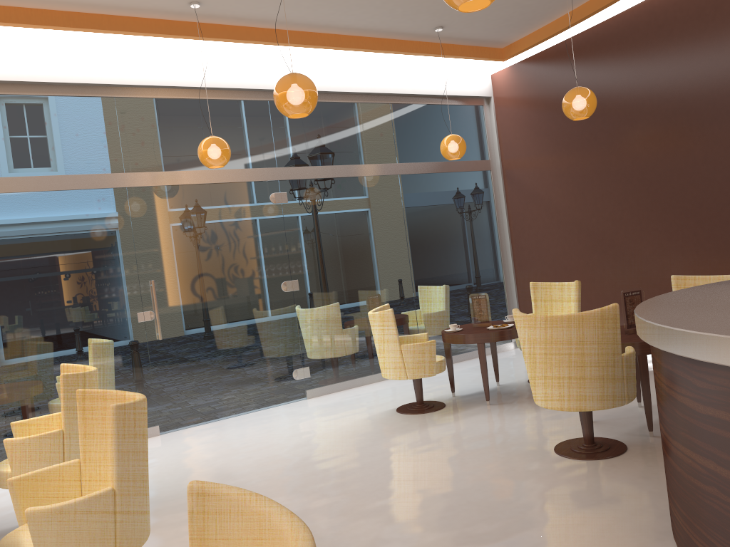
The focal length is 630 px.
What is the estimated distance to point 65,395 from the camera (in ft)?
12.9

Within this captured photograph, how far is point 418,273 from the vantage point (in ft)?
26.4

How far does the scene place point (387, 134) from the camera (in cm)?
789

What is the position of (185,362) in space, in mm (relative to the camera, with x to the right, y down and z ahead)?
(-1842, 912, 6495)

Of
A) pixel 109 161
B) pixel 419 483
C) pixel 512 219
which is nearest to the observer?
pixel 419 483

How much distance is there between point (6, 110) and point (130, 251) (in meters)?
1.65

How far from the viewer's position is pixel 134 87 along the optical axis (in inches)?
250

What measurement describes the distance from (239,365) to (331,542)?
3613 mm

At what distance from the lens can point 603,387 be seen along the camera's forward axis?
400 centimetres

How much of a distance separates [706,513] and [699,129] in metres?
4.91

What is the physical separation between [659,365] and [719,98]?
14.5ft

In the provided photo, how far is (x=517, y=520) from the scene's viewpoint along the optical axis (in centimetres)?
338

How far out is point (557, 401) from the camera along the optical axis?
13.5 ft

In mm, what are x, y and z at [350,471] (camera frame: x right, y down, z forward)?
(-104, 1414, 4501)

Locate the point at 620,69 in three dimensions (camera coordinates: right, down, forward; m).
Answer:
(2.80, -2.24, 6.94)

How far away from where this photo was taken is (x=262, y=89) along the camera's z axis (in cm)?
699

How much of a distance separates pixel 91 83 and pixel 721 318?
5.79m

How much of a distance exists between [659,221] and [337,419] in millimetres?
3980

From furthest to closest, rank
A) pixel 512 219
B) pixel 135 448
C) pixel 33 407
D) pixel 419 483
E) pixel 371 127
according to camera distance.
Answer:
pixel 512 219 → pixel 371 127 → pixel 33 407 → pixel 419 483 → pixel 135 448

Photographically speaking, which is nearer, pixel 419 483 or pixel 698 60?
pixel 419 483

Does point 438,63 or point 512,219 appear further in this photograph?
point 512,219

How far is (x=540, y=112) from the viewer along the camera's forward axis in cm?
803

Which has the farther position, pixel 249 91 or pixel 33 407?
pixel 249 91
